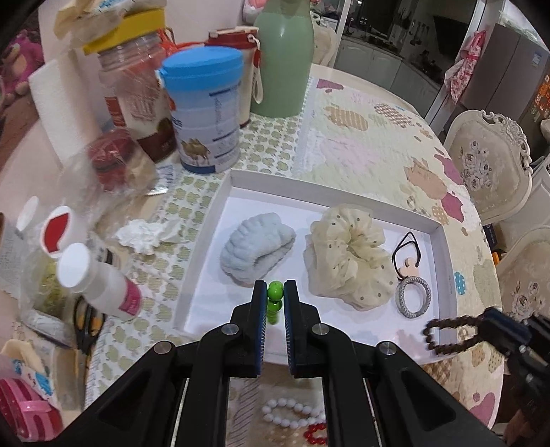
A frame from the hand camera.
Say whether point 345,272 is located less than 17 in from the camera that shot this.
Yes
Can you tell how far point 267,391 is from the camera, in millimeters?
173 mm
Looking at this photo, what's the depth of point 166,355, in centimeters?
6.0 cm
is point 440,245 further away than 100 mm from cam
Yes
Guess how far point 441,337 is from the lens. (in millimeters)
205 mm
